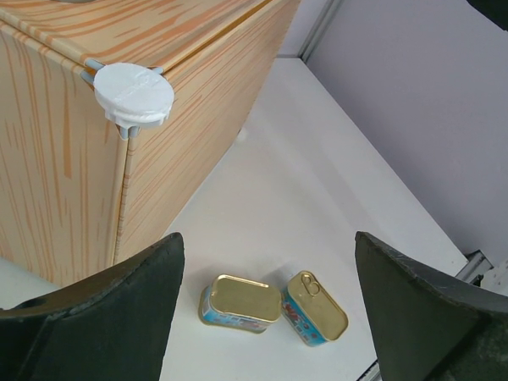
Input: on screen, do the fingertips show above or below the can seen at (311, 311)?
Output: Above.
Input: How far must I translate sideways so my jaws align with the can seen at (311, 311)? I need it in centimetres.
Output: Right by 5.5 centimetres.
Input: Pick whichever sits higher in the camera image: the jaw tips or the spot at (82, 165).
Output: The spot at (82, 165).
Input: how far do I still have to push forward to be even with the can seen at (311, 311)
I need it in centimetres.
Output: 9.2 centimetres.
